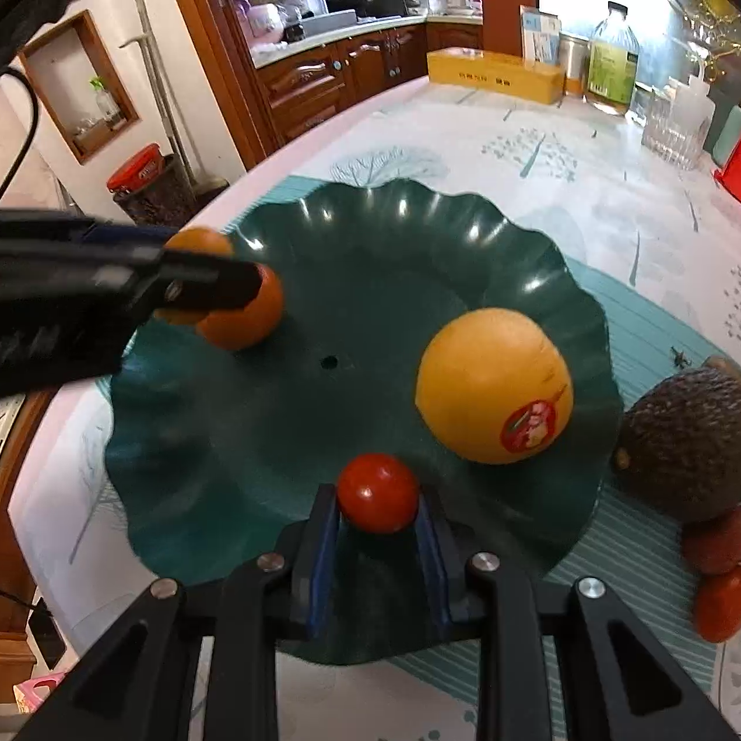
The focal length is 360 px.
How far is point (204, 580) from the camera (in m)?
0.111
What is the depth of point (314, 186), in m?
0.241
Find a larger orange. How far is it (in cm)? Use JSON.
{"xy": [493, 385], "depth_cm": 10.0}
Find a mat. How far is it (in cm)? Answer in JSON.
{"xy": [626, 543], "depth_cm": 11.6}
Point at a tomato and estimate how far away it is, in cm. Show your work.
Position in the image: (378, 493)
Edges: (336, 493), (419, 493)
Apparent size = 419 - 336 = 83 px
Actual size ~ 2.7 cm
Distance = focal length * actual size / apparent size = 360 * 2.7 / 83 = 11.7 cm
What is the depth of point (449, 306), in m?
0.165
